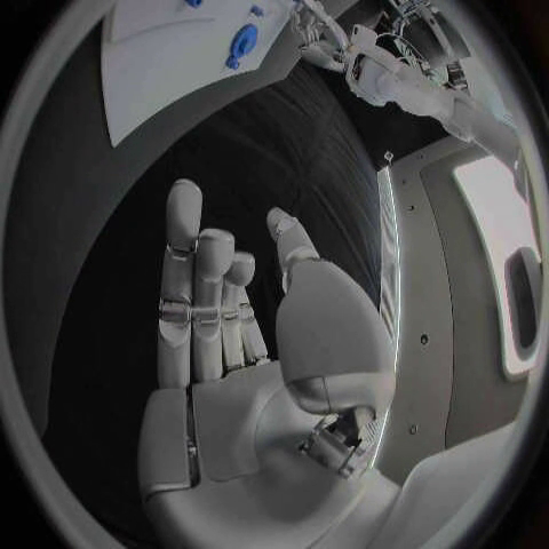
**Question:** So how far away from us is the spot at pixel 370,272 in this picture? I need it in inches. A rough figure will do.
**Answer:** That's 57 inches.

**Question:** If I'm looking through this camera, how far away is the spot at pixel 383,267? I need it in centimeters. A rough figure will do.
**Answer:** About 174 centimeters.

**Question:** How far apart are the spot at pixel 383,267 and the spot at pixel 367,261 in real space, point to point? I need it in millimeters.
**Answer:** About 583 millimeters.

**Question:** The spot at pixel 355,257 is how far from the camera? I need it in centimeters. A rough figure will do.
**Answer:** Close to 125 centimeters.

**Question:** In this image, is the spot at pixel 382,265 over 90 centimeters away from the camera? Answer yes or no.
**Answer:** yes

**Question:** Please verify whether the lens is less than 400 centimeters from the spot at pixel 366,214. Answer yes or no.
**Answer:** yes

